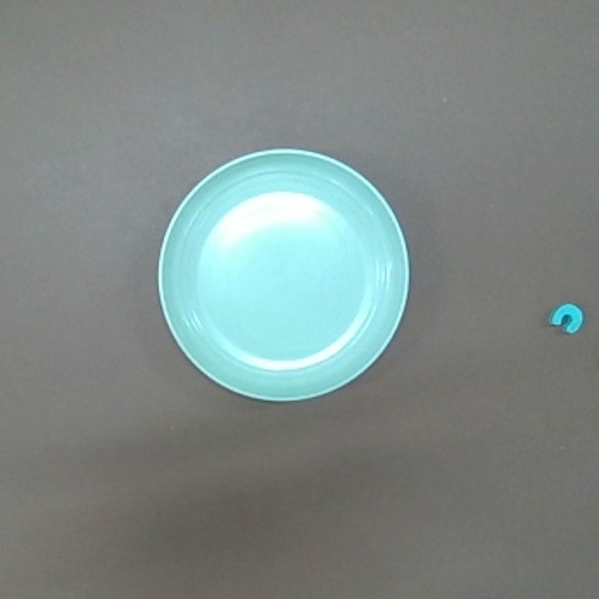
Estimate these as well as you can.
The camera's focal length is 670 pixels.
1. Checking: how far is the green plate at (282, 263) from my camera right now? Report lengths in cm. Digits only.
54.4
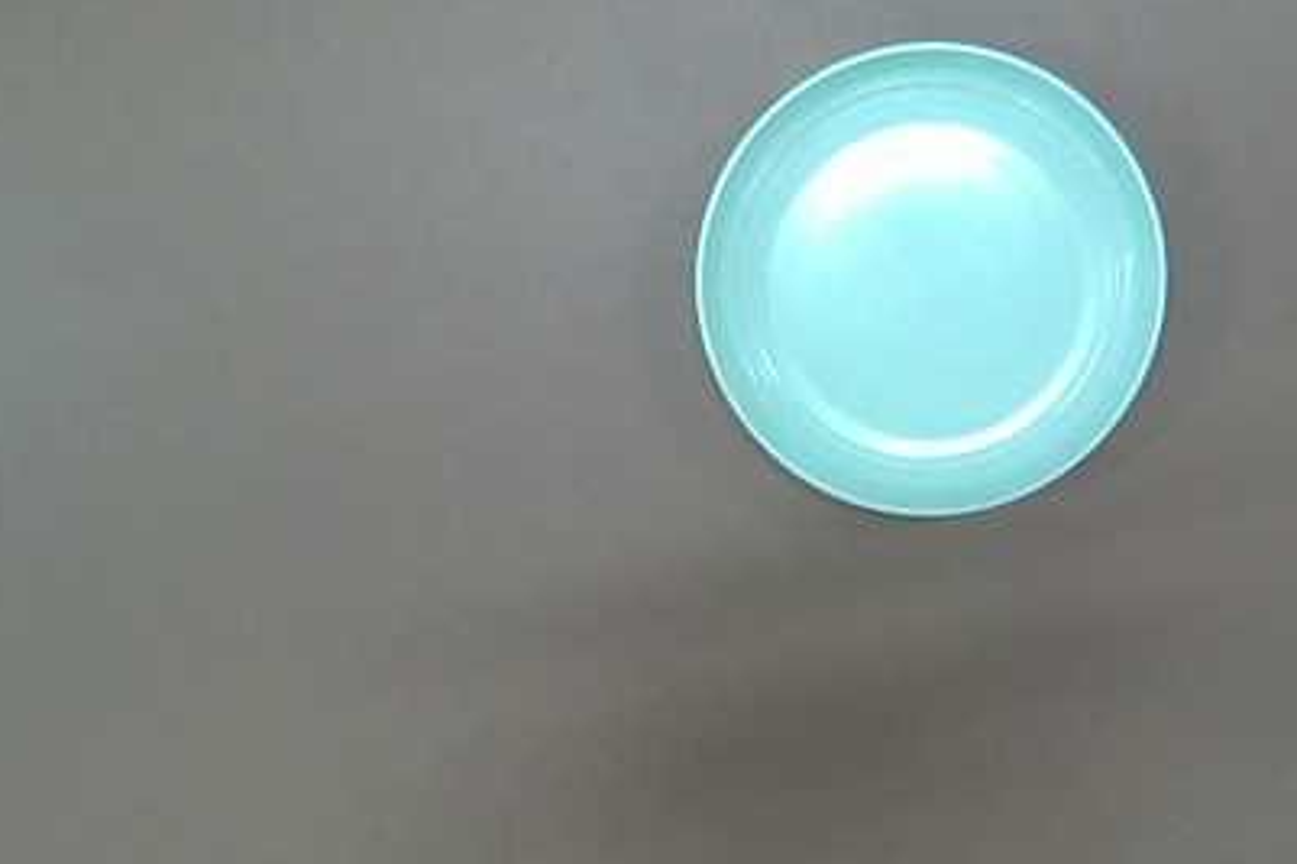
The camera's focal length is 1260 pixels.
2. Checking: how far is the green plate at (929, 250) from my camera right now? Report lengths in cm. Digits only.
54.2
